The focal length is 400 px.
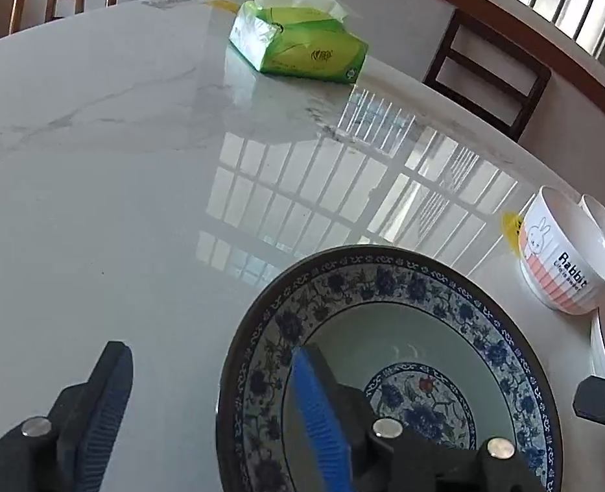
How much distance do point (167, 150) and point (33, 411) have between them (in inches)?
6.98

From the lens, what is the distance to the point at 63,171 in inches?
7.58

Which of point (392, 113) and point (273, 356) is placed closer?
point (273, 356)

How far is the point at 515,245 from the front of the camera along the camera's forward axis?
32.7cm

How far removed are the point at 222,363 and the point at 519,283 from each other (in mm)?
245

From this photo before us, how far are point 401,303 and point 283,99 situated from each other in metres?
0.232

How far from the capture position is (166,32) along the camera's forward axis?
39.4 centimetres

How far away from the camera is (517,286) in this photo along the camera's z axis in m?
0.281

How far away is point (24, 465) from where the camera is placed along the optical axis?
5.3 centimetres

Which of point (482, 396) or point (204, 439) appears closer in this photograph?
point (204, 439)

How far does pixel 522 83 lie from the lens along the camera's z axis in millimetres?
981

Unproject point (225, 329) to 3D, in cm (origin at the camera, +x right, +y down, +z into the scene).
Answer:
(-3.2, 3.6, 16.6)

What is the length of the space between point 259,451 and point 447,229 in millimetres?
228

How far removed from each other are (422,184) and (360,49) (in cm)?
18.2

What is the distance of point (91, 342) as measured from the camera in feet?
0.450

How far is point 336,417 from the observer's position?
87 millimetres

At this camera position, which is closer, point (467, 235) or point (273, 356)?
point (273, 356)

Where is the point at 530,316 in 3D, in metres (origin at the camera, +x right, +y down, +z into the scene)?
(0.175, 0.051, 0.263)

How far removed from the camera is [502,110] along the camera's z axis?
104.3 cm

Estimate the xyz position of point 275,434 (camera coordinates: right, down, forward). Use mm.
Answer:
(-7, 64, 126)

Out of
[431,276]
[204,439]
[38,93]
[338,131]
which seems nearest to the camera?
[204,439]

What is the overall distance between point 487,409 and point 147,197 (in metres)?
0.211

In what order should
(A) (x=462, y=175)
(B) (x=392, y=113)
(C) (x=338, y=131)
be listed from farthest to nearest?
1. (B) (x=392, y=113)
2. (A) (x=462, y=175)
3. (C) (x=338, y=131)
